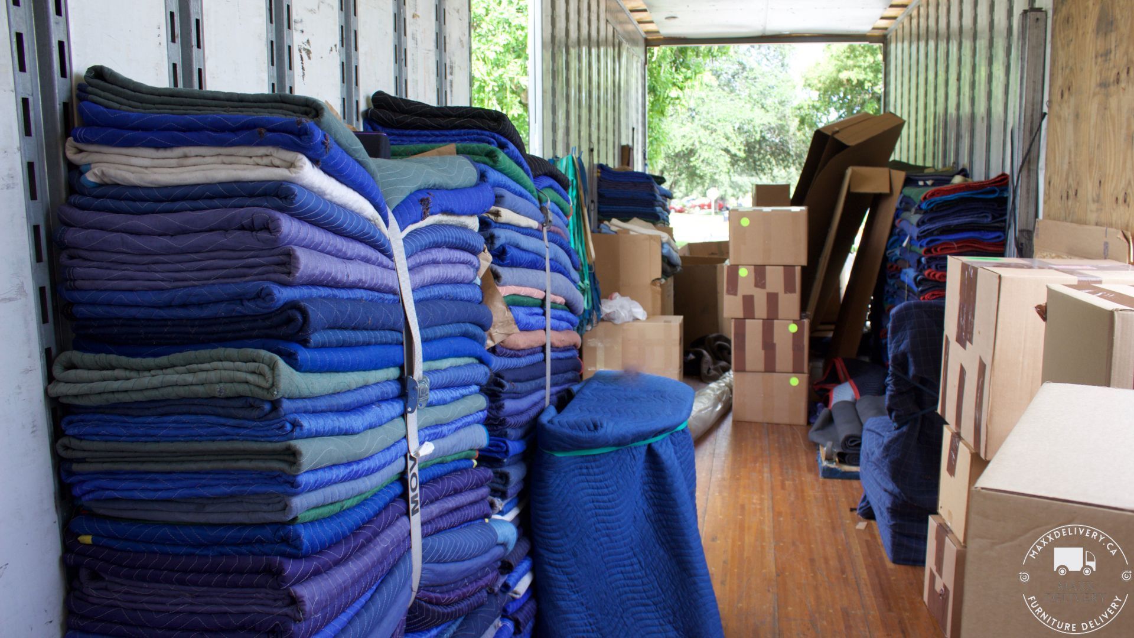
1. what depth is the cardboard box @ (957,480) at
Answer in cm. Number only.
331.8
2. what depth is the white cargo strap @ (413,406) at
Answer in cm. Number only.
247.0
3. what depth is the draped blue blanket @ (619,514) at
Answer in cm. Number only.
324.3
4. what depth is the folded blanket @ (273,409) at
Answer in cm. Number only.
211.1
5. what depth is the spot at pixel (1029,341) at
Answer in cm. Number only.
292.7
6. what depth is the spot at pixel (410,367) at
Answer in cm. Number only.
249.2
